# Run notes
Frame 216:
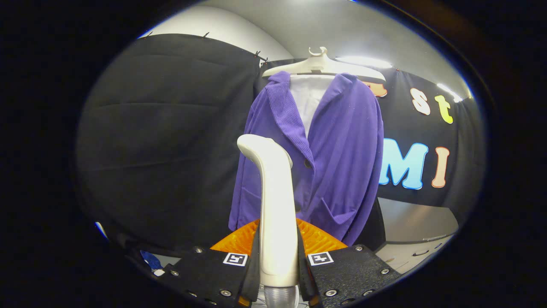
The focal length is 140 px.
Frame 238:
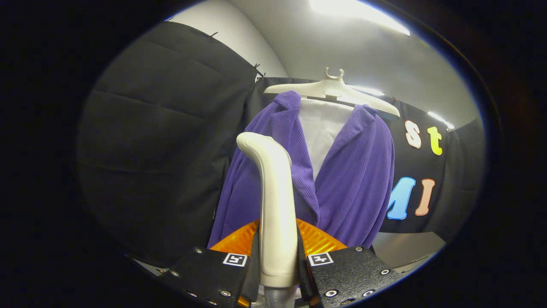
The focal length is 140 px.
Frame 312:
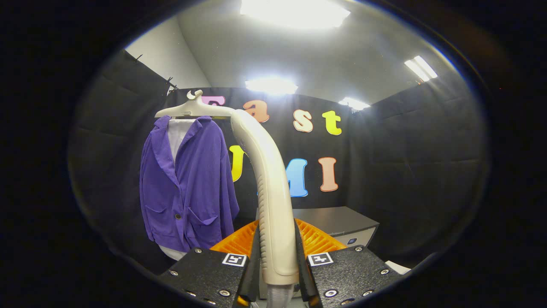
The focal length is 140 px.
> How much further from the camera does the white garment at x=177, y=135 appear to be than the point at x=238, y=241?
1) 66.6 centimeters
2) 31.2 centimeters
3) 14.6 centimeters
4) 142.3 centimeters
2
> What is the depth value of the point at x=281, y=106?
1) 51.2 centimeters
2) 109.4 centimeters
2
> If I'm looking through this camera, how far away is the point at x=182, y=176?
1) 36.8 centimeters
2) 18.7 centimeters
1
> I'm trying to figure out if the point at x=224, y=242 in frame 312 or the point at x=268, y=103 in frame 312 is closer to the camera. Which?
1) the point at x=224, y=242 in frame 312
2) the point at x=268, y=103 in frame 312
1
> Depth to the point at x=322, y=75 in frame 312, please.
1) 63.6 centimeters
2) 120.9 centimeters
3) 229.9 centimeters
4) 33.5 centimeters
3
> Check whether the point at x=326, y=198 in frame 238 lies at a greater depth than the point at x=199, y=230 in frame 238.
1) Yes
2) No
2
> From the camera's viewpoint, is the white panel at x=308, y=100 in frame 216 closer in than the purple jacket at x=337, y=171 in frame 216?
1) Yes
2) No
2
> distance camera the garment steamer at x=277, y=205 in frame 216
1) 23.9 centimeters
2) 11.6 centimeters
2
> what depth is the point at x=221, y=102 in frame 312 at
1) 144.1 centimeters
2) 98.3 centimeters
2
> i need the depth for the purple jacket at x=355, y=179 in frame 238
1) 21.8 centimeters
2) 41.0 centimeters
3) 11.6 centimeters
1
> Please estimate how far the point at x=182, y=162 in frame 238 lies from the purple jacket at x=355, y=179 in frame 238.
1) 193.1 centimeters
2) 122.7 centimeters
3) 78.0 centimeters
3
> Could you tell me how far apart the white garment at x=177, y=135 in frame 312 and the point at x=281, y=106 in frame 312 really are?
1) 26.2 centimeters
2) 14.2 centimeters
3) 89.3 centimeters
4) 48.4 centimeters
3
